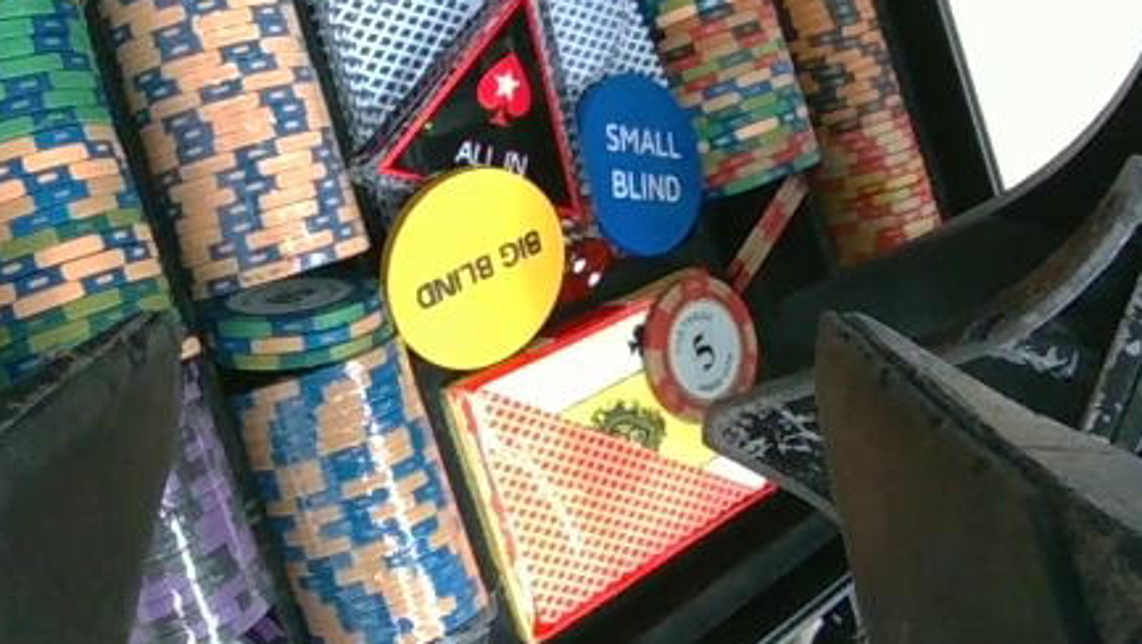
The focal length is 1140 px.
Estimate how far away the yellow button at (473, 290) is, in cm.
26.7
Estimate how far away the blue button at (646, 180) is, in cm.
30.4
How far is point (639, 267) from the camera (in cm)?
31.2
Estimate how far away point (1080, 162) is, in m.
0.272
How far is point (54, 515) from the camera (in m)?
0.106
